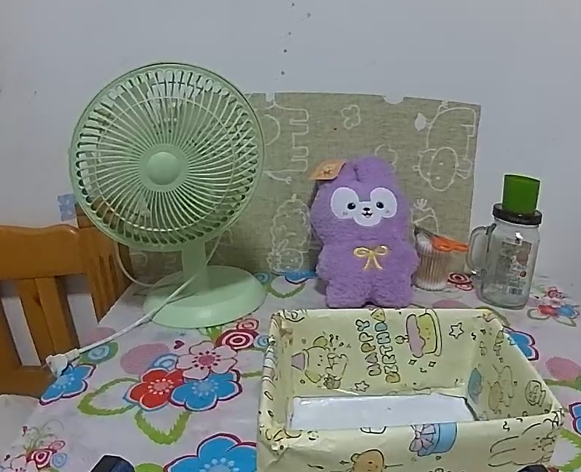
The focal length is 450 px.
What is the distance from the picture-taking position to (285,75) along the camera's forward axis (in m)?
0.651

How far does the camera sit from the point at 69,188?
0.697 m

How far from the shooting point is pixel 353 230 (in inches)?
23.52

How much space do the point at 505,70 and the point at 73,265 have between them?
769mm

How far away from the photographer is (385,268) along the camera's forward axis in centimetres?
58.5

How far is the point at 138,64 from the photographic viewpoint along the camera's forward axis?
64.4 cm

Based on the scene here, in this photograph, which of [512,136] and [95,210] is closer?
[95,210]

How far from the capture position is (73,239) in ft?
2.239

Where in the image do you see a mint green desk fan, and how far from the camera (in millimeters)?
(170, 187), 466 millimeters

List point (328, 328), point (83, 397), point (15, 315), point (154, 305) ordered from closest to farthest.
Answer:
1. point (328, 328)
2. point (83, 397)
3. point (154, 305)
4. point (15, 315)

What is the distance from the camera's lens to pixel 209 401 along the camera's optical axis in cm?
41.2

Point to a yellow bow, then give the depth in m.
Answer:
[371, 252], 0.587 m

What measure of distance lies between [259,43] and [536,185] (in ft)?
1.454

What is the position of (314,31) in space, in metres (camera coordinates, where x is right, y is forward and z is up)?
(0.030, 0.629, 0.312)

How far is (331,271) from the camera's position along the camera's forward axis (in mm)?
598

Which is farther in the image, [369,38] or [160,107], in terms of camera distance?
[369,38]

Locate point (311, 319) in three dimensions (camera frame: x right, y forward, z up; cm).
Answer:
(1.7, 37.2, -7.0)

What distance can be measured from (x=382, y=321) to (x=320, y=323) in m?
0.054

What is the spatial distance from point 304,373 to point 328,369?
23 millimetres

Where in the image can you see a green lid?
(521,193)
